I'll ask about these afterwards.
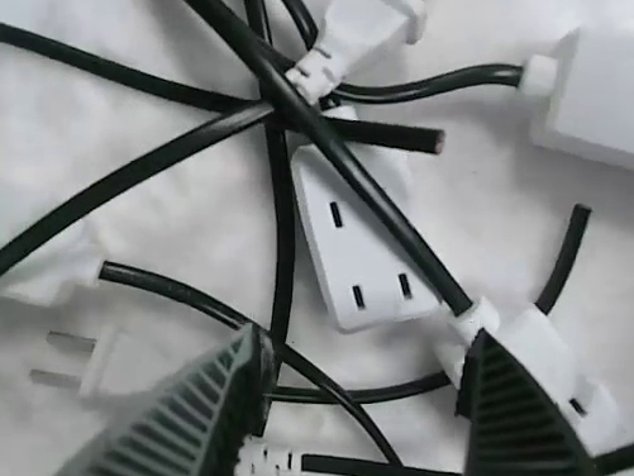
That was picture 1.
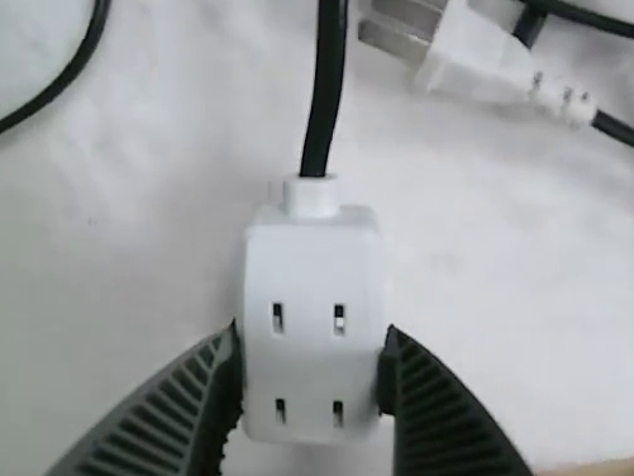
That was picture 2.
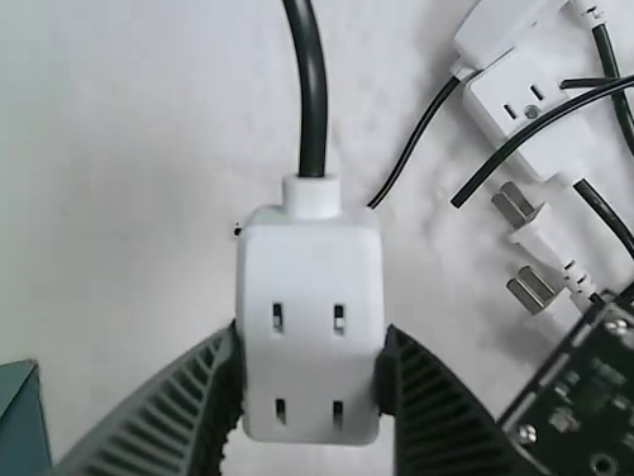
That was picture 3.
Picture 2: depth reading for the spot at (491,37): 13 cm
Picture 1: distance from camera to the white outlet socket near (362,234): 14 cm
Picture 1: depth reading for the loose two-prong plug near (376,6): 13 cm
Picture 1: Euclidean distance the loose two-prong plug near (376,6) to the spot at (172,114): 6 cm
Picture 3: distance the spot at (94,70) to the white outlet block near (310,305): 19 cm
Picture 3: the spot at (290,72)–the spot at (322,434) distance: 17 cm
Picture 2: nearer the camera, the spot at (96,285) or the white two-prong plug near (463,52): the white two-prong plug near (463,52)
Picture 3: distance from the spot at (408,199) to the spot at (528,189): 5 cm
